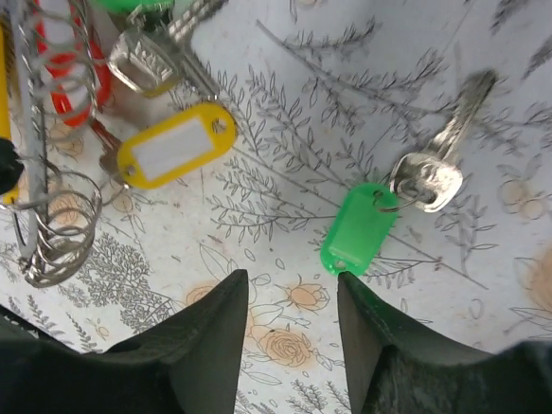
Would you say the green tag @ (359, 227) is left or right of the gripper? Right!
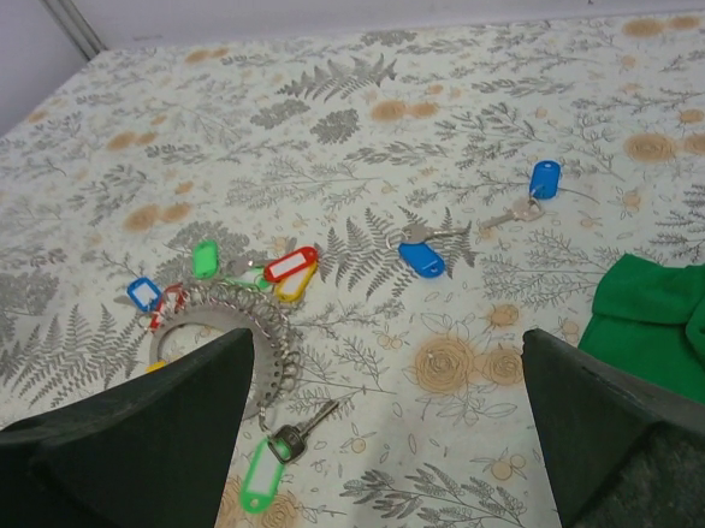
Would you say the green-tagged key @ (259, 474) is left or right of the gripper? Left!
